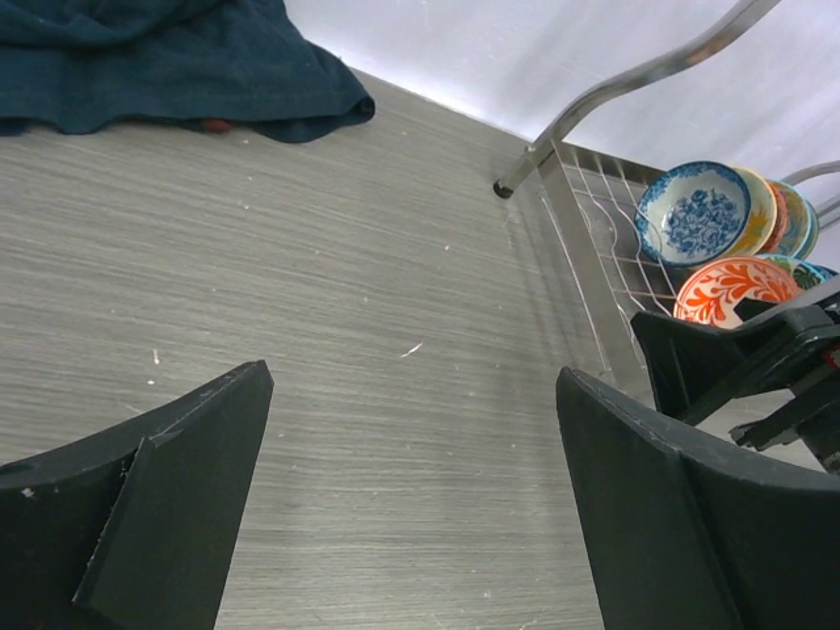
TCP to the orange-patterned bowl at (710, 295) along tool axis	22.6 cm
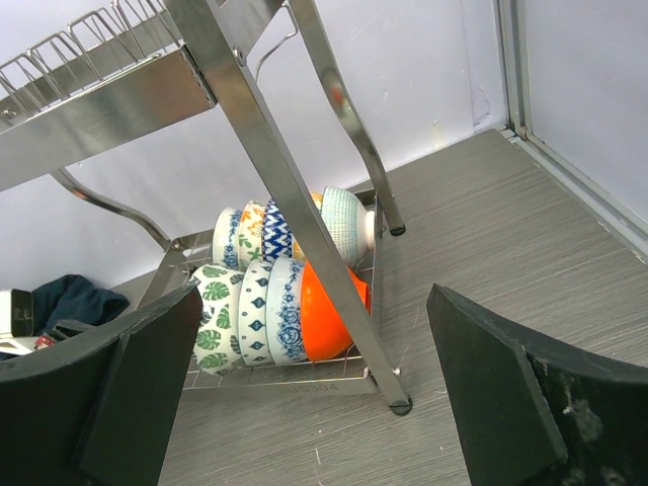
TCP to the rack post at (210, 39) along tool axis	9.9 cm
